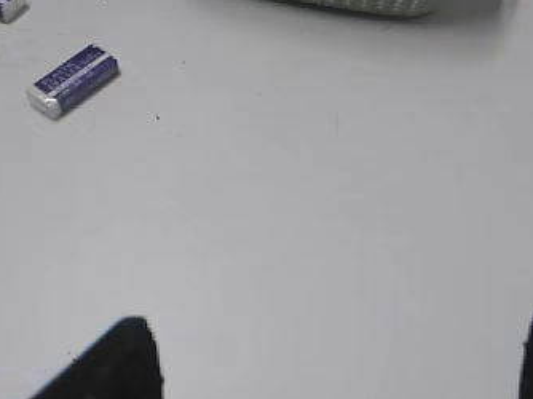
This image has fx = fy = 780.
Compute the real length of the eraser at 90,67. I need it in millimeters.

50 millimeters

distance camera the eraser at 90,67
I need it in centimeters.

43.4 centimeters

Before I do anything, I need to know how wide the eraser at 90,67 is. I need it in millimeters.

23 millimeters

